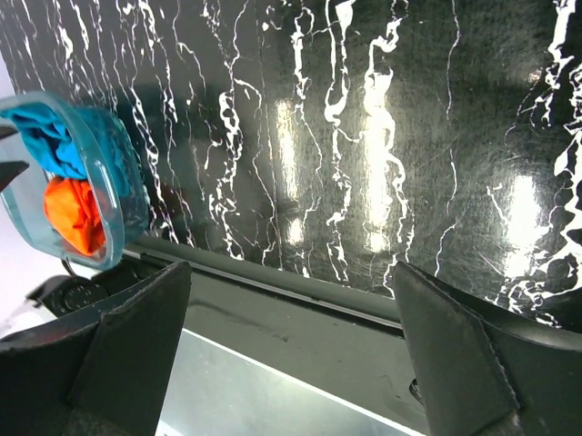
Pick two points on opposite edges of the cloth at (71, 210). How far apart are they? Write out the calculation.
Real size ≈ 13.1 cm
Endpoints: (60, 177), (86, 255)
Size in pixels = √((86 - 60)² + (255 - 177)²) = 82 px
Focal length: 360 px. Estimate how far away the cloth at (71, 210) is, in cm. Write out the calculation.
Depth = focal length · real size / size in pixels = 360 · 13.1 / 82 = 57.5 cm
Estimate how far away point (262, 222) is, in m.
0.413
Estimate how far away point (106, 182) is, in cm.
43.8
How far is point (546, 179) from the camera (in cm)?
24.3
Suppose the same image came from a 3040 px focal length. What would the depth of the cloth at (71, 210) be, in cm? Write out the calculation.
Depth = focal length · real size / size in pixels = 3040 · 13.1 / 82 = 485.7 cm
